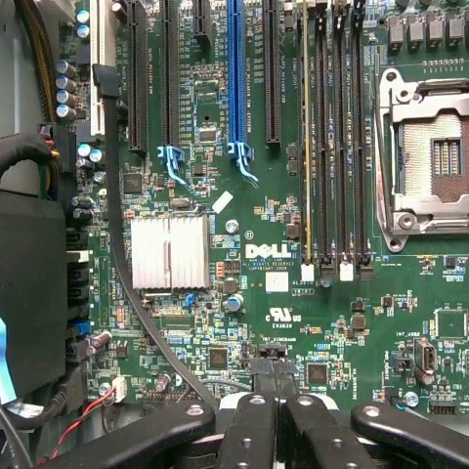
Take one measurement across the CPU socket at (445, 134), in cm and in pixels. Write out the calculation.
Actual span ≈ 8.4 cm
Edge pixels: (443, 79), (451, 234)
Span in the image = sqrt((451 - 443)^2 + (234 - 79)^2) = 155 px
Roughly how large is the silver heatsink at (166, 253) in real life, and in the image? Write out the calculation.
Actual span ≈ 4.5 cm
Edge pixels: (132, 254), (207, 252)
Span in the image = sqrt((207 - 132)^2 + (254 - 252)^2) = 75 px
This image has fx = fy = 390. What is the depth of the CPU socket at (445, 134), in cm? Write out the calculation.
Distance from the camera = focal length * actual span / span in the image = 390 * 8.4 / 155 = 21.1 cm
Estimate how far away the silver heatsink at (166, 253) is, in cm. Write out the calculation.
Distance from the camera = focal length * actual span / span in the image = 390 * 4.5 / 75 = 23.4 cm
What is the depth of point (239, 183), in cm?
22.7
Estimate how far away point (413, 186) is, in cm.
21.1
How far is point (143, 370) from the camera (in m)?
0.234
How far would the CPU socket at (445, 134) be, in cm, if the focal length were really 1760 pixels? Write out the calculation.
Distance from the camera = focal length * actual span / span in the image = 1760 * 8.4 / 155 = 95.4 cm
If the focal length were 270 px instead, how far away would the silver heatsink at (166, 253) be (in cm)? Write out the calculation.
Distance from the camera = focal length * actual span / span in the image = 270 * 4.5 / 75 = 16.2 cm
